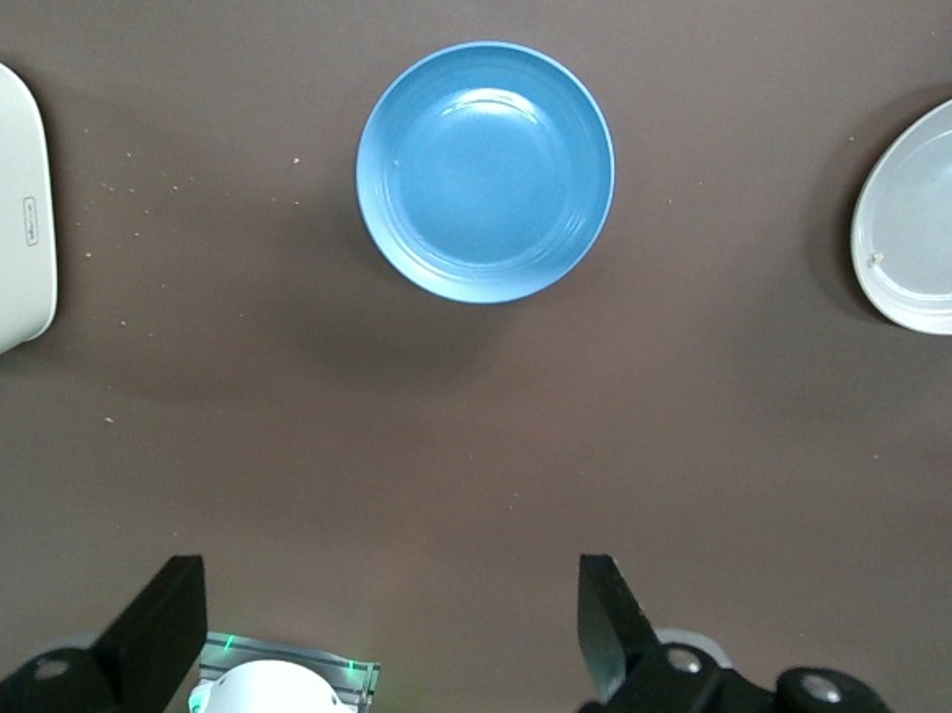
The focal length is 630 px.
the blue plate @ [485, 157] range from camera (centimeters):
49.9
vertical aim offset for the blue plate, gripper frame (centimeters):
16.7 up
lateral correction for the blue plate (centimeters):
5.0 to the right
